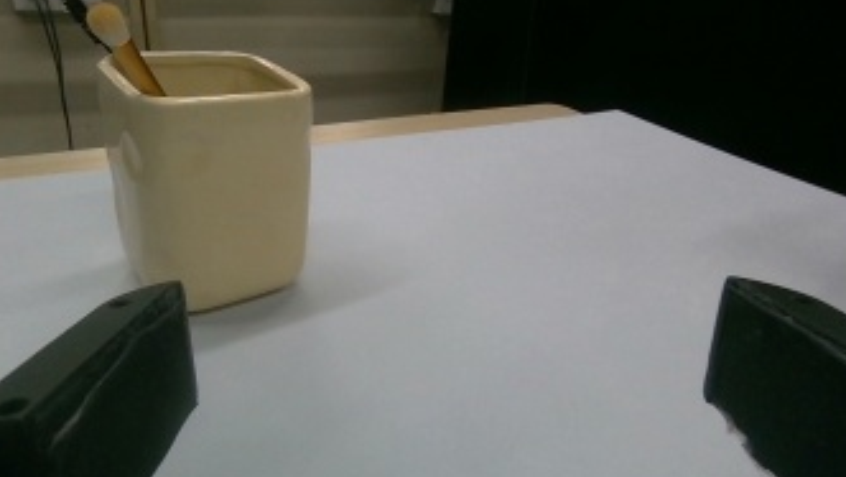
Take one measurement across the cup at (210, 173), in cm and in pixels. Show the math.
Real span ≈ 13.2 cm
Edge pixels: (201, 52), (220, 304)
Span in the image = sqrt((220 - 201)^2 + (304 - 52)^2) = 253 px
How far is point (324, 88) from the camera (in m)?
1.735
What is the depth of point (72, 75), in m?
1.262
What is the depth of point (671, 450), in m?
0.242
